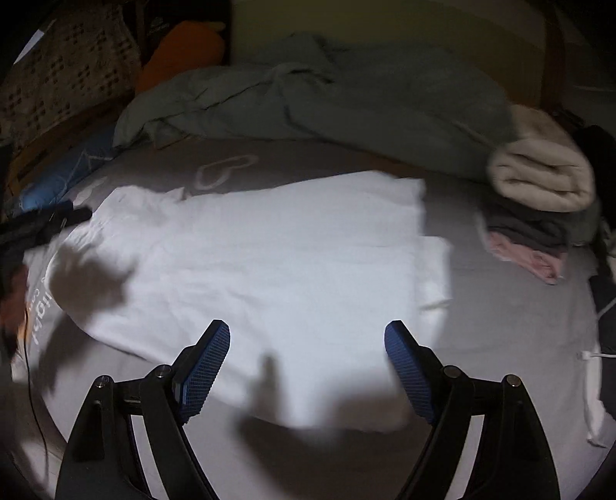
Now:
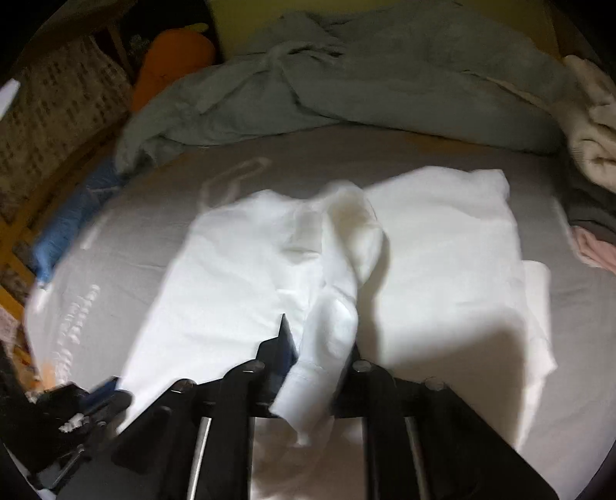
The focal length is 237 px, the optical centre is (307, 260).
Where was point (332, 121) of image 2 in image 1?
[312, 136]
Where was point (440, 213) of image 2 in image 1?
[371, 199]
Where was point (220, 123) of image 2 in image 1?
[218, 120]
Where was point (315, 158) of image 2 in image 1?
[294, 163]
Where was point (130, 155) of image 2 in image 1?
[130, 130]
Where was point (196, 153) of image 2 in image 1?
[192, 142]
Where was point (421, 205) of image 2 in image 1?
[360, 193]
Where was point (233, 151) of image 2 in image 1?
[226, 146]
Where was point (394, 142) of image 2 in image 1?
[358, 160]
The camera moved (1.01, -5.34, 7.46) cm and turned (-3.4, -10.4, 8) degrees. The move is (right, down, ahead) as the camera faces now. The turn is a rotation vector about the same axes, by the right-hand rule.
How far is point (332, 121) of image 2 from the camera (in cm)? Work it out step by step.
Match in image 1: (312, 136)
Lens distortion: too large to triangulate
Depth by eye ≈ 35.5 cm
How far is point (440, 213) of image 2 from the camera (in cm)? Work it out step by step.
Match in image 1: (371, 199)
Lens distortion: too large to triangulate
Depth by eye ≈ 12.3 cm
